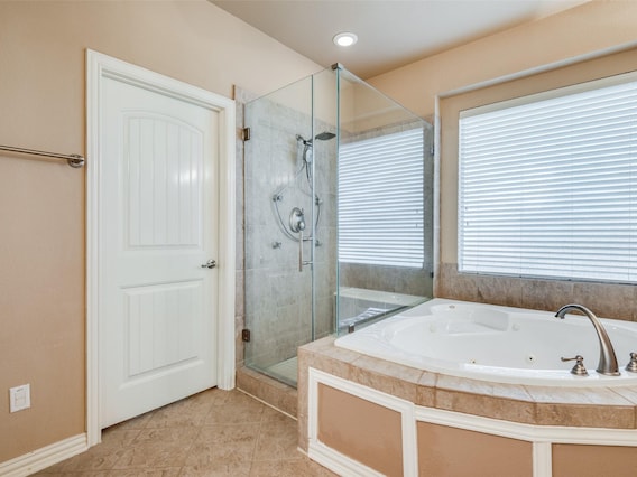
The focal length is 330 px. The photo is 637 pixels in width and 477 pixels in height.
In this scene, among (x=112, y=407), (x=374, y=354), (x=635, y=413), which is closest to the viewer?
(x=635, y=413)

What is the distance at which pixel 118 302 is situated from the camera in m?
1.93

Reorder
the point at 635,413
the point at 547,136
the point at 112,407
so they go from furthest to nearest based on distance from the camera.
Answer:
1. the point at 547,136
2. the point at 112,407
3. the point at 635,413

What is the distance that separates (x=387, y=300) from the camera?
2355 mm

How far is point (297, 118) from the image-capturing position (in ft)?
7.72

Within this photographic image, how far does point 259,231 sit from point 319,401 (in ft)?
4.21

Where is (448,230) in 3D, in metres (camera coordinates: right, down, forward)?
(1.09, -0.07, 2.75)

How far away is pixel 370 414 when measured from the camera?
1394 millimetres

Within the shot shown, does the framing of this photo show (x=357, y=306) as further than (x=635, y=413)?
Yes

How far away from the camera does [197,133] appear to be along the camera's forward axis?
2.26 m

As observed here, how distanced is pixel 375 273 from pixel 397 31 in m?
1.80

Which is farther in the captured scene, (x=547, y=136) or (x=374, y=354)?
(x=547, y=136)

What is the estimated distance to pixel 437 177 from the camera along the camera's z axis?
2780 mm

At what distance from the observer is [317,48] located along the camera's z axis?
2748 mm

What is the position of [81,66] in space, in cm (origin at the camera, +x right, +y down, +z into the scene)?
(-118, -86, 171)

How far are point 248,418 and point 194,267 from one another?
1.01 m

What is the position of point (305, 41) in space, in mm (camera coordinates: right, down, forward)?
(-98, -1559, 2645)

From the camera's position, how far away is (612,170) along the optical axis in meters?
2.03

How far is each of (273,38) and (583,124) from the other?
7.56 feet

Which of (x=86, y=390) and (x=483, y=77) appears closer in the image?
(x=86, y=390)

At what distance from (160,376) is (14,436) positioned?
27.2 inches

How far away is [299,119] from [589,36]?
192 cm

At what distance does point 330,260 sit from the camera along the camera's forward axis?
2.08 metres
